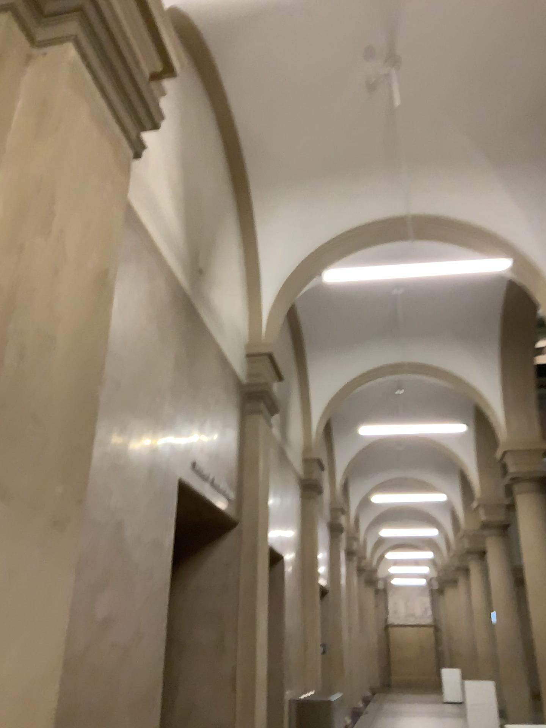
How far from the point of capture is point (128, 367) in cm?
372

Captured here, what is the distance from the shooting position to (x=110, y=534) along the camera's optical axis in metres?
3.34

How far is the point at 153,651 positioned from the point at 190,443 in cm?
144

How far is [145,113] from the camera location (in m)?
3.16

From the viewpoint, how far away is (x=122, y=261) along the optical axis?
381cm

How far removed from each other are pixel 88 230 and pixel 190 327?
94.5 inches

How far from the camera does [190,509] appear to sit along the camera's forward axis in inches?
186

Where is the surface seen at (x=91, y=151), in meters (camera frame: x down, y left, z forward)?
(-0.91, 0.79, 2.65)

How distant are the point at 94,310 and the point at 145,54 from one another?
5.17 feet

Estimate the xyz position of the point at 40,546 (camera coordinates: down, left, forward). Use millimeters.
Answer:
(617, 786, 2053)

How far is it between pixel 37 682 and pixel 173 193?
3.56 meters

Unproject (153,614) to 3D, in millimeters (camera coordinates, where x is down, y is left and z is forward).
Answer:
(1611, 770, 3910)

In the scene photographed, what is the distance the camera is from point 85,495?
2.84 m

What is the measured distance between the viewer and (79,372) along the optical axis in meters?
2.40

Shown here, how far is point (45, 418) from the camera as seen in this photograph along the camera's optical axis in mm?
2145

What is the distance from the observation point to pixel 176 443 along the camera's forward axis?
14.5ft
